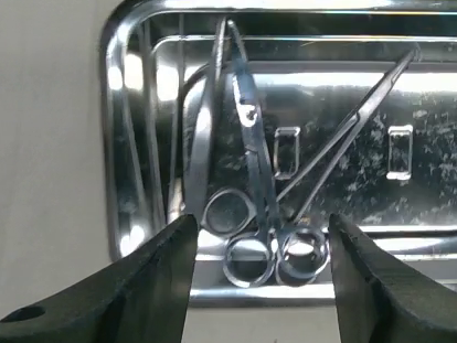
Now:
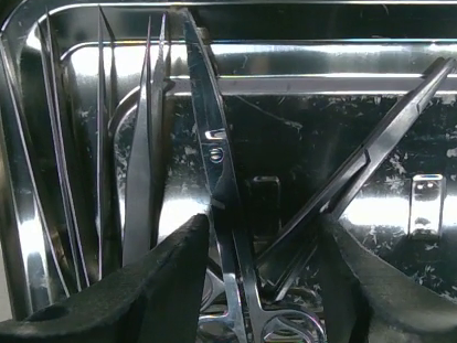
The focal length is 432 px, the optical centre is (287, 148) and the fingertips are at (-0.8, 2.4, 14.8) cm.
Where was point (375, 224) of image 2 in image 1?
[364, 165]
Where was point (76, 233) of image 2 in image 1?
[156, 169]
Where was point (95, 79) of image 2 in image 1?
[175, 61]
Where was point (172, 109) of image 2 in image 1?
[224, 83]
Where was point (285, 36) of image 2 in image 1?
[302, 34]
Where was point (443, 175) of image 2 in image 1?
[410, 130]
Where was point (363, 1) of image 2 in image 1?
[354, 11]
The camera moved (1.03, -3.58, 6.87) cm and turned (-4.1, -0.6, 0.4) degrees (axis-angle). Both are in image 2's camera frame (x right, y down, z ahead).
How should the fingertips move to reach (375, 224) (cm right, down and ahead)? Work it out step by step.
In image 1: (364, 165)
Lens distortion: small
Corrected for the turn = (364, 165) rotated by (4.1, 0.6, -0.4) degrees = (369, 134)
Disparity in y = 134 - 224 = -90 px
Pixels from centre = 134 - 148 = -14 px
Depth = (focal length * move down - pixels from centre * move ahead) / disparity = (432 * (-3.58) - (-14) * 6.87) / (-90) = (-1546.56 - (-96.18)) / (-90) = -1450.38 / (-90) = 16.1 cm
Right of the camera = (x - centre x) * depth / focal length = (375 - 287) * 16.1 / 432 = 3.3 cm
Down from the camera = (y - centre y) * depth / focal length = (224 - 148) * 16.1 / 432 = 2.8 cm
Offset = (right, down, depth) - fingertips = (3.3, 2.8, 16.1) - (-0.8, 2.4, 14.8) = (4.1, 0.4, 1.3) cm
If I closed now, would that point be between the fingertips? maybe
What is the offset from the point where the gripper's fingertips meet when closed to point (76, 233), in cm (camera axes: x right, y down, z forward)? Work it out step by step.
In image 1: (156, 169)
Lens distortion: small
Corrected for the turn = (156, 169) rotated by (4.1, 0.6, -0.4) degrees = (161, 139)
Disparity in y = 139 - 233 = -94 px
Pixels from centre = 139 - 148 = -9 px
Depth = (focal length * move down - pixels from centre * move ahead) / disparity = (432 * (-3.58) - (-9) * 6.87) / (-94) = (-1546.56 - (-61.83)) / (-94) = -1484.73 / (-94) = 15.8 cm
Right of the camera = (x - centre x) * depth / focal length = (76 - 287) * 15.8 / 432 = -7.7 cm
Down from the camera = (y - centre y) * depth / focal length = (233 - 148) * 15.8 / 432 = 3.1 cm
Offset = (right, down, depth) - fingertips = (-7.7, 3.1, 15.8) - (-0.8, 2.4, 14.8) = (-6.9, 0.7, 1.0) cm
If I closed now, would that point be between the fingertips? no
